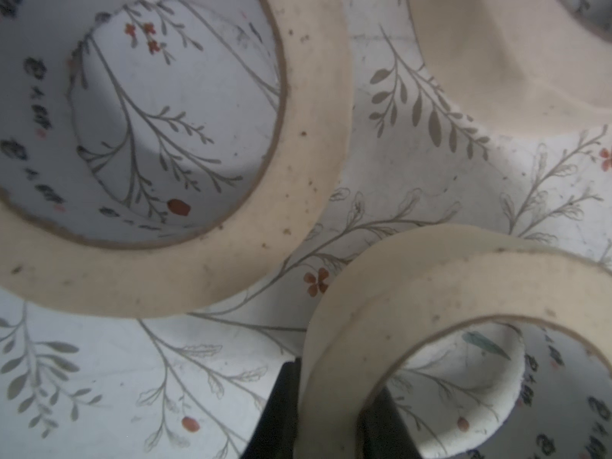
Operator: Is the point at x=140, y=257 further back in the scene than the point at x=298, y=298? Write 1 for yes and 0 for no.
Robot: 0
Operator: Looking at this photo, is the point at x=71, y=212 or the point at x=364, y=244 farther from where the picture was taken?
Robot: The point at x=364, y=244
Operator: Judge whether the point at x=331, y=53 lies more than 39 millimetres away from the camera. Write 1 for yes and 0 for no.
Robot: 1
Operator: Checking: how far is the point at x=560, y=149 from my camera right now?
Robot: 107 millimetres
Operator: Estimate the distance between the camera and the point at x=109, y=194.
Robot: 102 millimetres
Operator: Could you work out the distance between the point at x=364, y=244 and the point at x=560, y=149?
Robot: 99 millimetres
